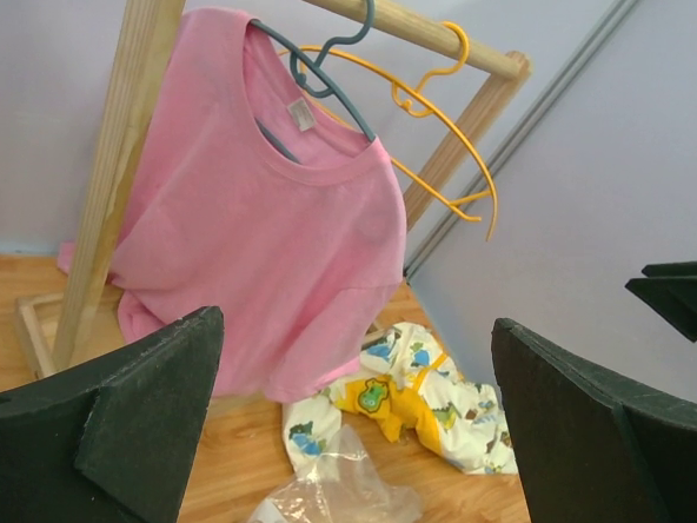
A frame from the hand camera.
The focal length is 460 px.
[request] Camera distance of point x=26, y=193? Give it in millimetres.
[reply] 658 millimetres
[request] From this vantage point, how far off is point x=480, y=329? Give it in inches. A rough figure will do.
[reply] 42 inches
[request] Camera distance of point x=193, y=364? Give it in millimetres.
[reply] 124 millimetres
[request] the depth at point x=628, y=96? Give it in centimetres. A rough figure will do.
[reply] 85 centimetres
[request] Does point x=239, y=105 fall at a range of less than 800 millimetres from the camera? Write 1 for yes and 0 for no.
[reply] 1
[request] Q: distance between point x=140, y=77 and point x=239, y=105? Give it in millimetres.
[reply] 173 millimetres
